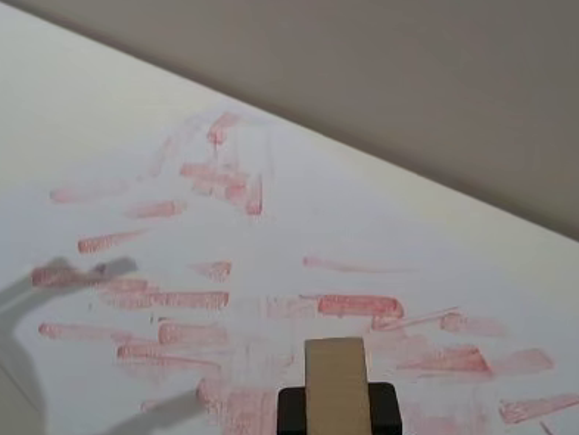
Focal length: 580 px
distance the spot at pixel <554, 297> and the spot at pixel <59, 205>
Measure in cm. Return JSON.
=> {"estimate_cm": 27.4}
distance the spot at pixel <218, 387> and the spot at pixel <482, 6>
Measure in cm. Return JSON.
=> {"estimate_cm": 22.9}
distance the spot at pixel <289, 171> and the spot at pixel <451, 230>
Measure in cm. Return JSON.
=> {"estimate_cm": 10.4}
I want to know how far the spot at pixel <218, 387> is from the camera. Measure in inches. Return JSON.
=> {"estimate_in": 9.9}
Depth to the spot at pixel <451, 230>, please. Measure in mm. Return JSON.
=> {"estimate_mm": 329}
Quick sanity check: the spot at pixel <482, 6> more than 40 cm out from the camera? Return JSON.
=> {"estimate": false}
